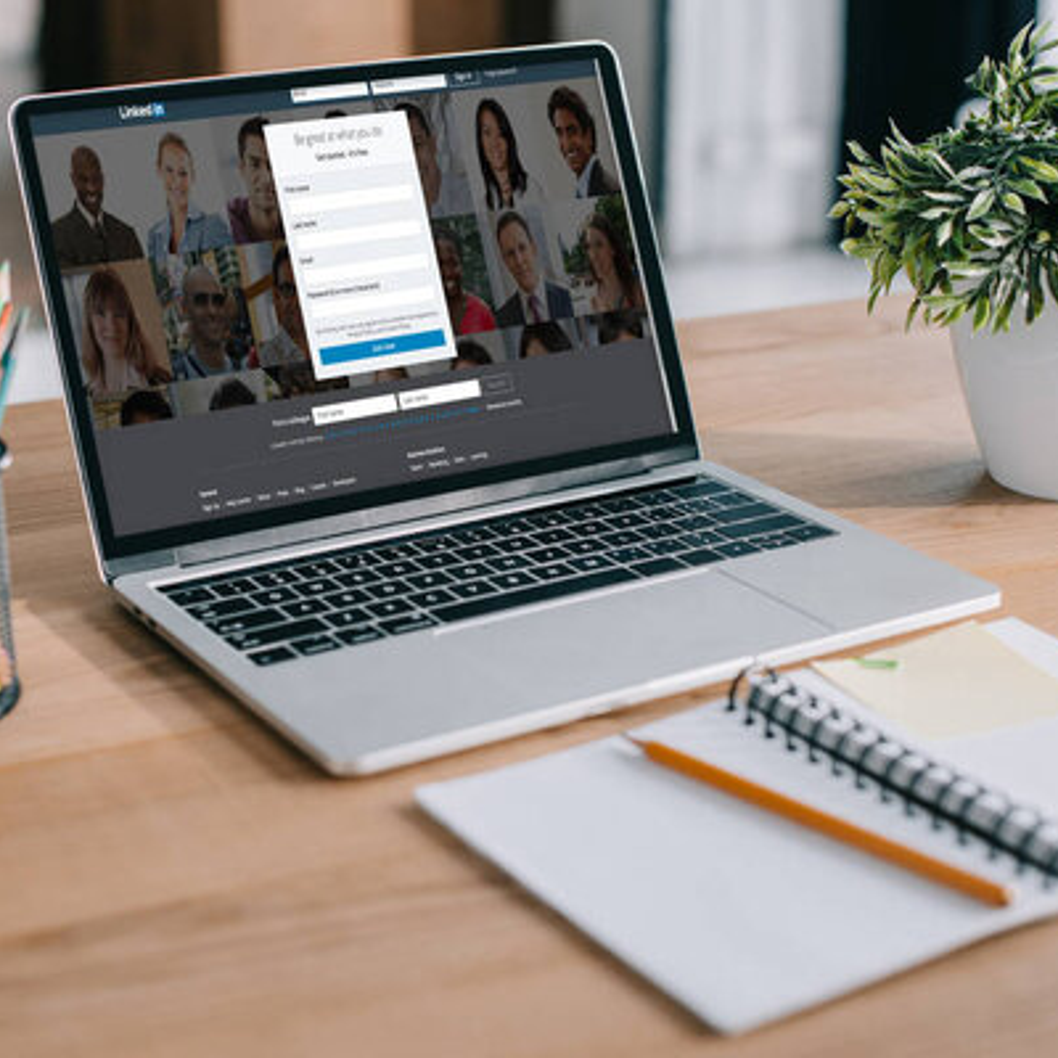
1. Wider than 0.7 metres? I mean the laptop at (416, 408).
nope
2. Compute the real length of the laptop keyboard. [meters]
0.28
